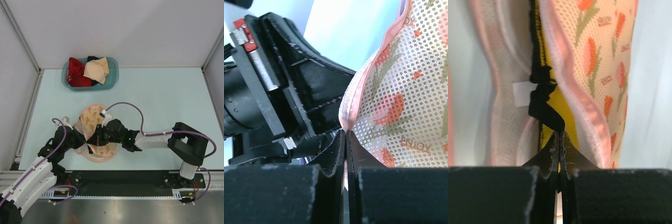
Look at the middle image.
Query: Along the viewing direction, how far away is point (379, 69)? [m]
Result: Looks like 0.151 metres.
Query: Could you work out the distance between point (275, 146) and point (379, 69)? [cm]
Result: Roughly 20.0 centimetres in a straight line.
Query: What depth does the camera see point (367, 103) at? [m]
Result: Close to 0.160 metres.
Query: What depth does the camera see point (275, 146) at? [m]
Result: Looks like 0.280 metres.
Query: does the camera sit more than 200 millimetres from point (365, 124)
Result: no
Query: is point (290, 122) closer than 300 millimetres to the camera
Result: yes
